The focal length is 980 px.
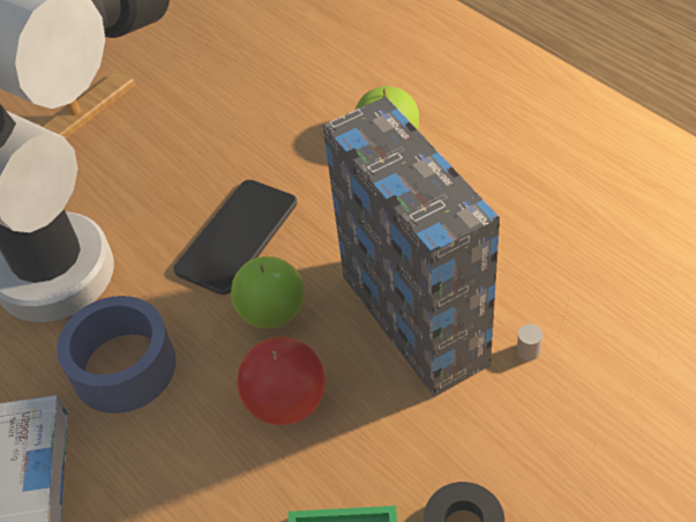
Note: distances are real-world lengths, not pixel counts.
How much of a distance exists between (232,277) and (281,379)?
0.18m

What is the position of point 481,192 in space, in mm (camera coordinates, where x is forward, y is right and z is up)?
(1032, 141, 72)

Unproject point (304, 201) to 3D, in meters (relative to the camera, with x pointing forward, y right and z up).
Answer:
(1.044, -0.047, 0.063)

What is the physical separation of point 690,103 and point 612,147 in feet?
4.06

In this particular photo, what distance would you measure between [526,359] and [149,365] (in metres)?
0.34

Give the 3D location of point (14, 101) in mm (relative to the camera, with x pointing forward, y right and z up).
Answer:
(1185, -402, 193)

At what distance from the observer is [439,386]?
0.87 meters

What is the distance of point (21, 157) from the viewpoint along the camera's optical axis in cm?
83.0

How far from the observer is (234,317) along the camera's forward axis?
956 mm

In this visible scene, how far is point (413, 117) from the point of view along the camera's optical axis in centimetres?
104.4

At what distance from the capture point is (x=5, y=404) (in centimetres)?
87.4

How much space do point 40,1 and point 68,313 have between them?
0.34 metres

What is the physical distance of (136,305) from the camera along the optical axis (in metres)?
0.91

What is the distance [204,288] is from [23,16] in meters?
0.34

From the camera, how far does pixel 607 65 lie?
227.6 centimetres

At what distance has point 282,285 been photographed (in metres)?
0.90

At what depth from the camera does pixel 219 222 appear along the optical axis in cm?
102.4

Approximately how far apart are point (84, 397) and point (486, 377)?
1.201 feet
